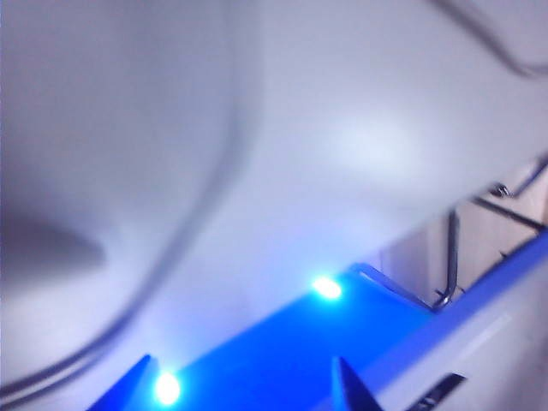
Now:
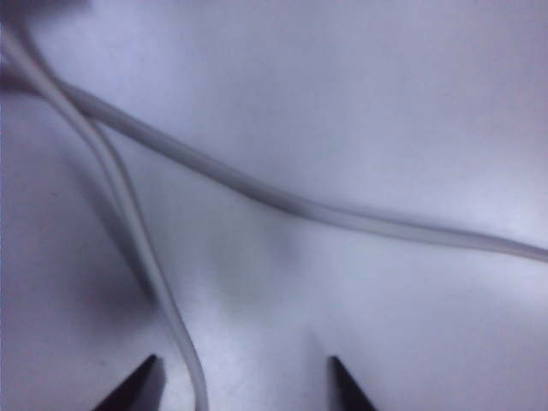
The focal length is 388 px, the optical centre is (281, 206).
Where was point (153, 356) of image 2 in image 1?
on the gripper
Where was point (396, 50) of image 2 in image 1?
out of view
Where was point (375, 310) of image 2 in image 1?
[377, 74]
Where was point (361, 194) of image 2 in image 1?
out of view
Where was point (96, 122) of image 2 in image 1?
out of view
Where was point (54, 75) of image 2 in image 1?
out of view
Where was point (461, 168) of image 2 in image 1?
out of view
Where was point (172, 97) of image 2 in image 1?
out of view
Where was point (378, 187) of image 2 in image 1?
out of view
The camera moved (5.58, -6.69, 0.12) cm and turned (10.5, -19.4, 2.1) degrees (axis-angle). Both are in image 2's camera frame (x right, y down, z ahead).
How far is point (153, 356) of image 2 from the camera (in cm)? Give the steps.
In image 1: it moves with the camera, so can't triangulate
Depth by eye: about 9.1 cm
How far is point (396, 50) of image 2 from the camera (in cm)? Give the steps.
In image 1: out of view, so can't triangulate
Depth by eye: about 13.3 cm
